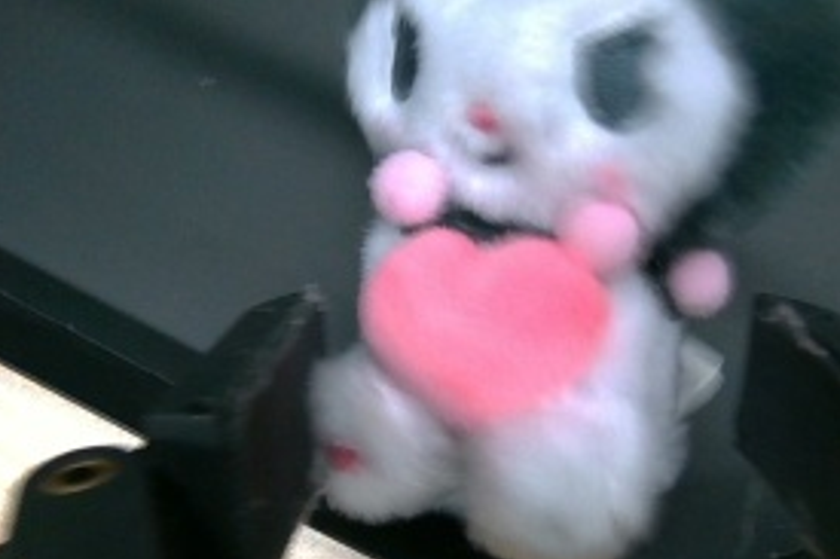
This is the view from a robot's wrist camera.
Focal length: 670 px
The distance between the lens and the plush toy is 7.8 centimeters.
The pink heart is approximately 2.3 centimeters in width.
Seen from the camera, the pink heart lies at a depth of 6.9 centimeters.
